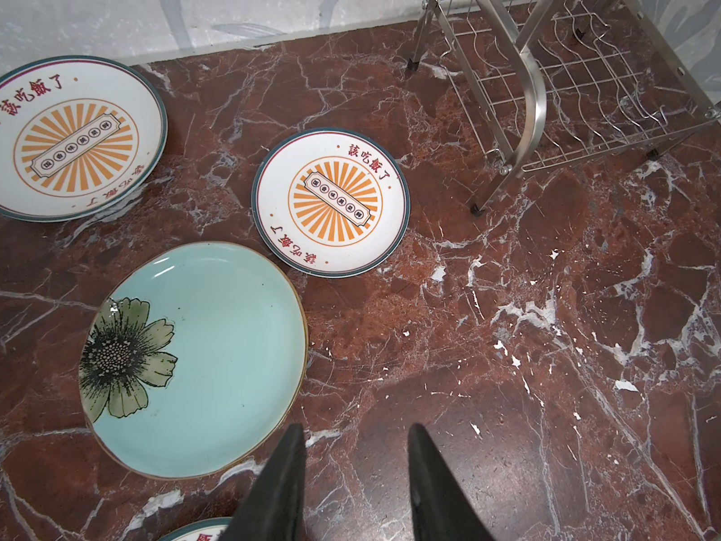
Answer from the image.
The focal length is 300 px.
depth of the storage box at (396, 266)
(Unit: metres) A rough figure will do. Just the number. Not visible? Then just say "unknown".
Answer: unknown
Give the pixel coordinates of a pale green plate. Not visible? Then just say "unknown".
Answer: (202, 361)
Which is the more faraway one, the spot at (139, 222) or the spot at (500, 232)?
Answer: spot at (500, 232)
How distant is the spot at (687, 354) from the spot at (386, 316)? (Unit: metres) A rough figure will do. Just the number.
Answer: 0.37
